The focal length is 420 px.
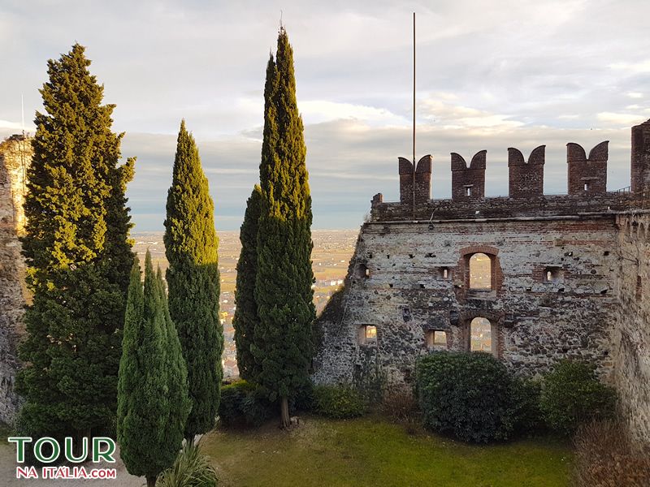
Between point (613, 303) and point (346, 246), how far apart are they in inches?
341

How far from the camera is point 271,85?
44.4 feet

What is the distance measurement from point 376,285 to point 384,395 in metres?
3.96

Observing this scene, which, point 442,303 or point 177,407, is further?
point 442,303

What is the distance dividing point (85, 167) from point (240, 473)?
949 centimetres

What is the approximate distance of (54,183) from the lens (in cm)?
1134

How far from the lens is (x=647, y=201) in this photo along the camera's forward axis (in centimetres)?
982

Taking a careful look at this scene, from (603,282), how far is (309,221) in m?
9.21

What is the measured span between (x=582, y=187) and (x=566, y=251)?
77.7 inches

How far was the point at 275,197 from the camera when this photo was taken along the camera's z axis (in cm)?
1347

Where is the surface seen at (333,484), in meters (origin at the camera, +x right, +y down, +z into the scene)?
(0.22, 6.26, 10.88)

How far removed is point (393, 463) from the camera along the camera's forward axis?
459 inches

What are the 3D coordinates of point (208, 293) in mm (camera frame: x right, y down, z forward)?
(-3389, 1452, 12219)

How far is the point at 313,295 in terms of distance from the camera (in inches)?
559

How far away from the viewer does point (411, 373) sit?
48.8ft

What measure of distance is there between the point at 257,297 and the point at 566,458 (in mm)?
9839

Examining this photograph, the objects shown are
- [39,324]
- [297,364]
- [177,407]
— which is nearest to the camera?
[177,407]

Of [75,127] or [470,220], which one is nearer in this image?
[75,127]

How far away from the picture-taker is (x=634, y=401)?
406 inches

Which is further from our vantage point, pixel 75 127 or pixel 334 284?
pixel 334 284

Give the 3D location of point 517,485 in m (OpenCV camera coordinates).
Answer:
(4.76, 5.99, 10.38)

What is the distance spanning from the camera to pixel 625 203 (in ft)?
40.6

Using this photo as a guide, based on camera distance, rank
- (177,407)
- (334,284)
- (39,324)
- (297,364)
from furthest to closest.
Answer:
1. (334,284)
2. (297,364)
3. (39,324)
4. (177,407)
